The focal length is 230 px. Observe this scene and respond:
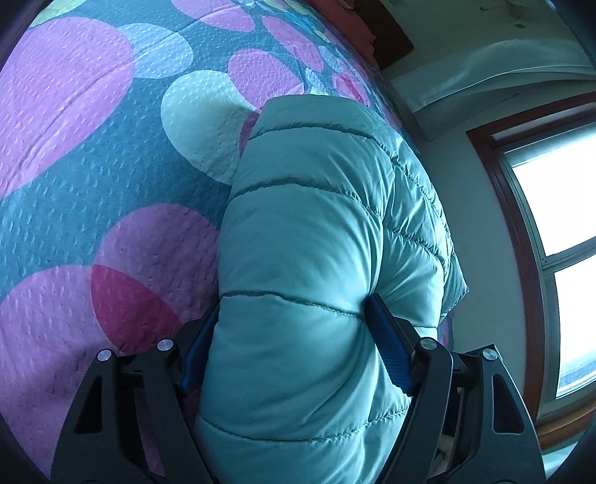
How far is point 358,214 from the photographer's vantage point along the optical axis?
0.10 m

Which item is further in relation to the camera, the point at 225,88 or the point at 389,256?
the point at 225,88

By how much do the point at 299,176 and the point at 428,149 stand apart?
104.4 centimetres

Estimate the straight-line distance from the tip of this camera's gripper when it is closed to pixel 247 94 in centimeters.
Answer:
17.9

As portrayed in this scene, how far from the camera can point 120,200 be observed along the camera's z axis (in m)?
0.09

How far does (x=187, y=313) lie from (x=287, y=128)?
0.11 m

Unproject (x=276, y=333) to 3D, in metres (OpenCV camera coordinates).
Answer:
(-0.008, 0.033, 0.078)

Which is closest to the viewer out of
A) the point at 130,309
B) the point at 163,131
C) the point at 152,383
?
the point at 152,383

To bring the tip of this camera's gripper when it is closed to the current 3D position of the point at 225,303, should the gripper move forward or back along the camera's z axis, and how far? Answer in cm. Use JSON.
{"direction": "back", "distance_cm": 3.9}

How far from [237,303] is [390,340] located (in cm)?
6.6

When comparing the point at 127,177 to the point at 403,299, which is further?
the point at 403,299

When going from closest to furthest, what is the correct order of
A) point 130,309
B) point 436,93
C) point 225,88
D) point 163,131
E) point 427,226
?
1. point 130,309
2. point 163,131
3. point 427,226
4. point 225,88
5. point 436,93

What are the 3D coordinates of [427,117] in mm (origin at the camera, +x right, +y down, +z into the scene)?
(552, -529, 765)

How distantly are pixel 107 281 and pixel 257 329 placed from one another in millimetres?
71

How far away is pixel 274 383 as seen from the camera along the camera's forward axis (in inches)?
2.76

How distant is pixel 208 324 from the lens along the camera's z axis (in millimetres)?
87

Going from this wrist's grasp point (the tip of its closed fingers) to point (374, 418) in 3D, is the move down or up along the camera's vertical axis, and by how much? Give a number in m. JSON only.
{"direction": "down", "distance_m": 0.055}

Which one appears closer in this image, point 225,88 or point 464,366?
point 464,366

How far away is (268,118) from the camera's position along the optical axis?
0.429 feet

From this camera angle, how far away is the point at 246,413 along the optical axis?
0.212ft

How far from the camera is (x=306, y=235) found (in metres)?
0.09

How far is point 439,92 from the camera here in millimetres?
605

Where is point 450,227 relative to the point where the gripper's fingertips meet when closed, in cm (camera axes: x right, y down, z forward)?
(56.0, -8.3, 57.9)

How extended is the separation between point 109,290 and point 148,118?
3.95 inches

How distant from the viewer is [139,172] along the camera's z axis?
9.6cm

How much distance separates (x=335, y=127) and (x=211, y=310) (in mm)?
112

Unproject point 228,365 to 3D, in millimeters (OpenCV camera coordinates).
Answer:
(-27, 48, 75)
